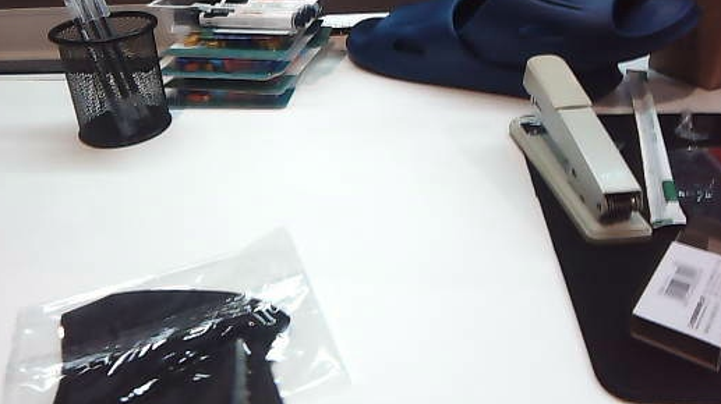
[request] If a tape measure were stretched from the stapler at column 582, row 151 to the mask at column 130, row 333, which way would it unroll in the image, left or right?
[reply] Left
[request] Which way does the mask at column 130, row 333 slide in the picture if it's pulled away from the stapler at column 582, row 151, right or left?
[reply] Left
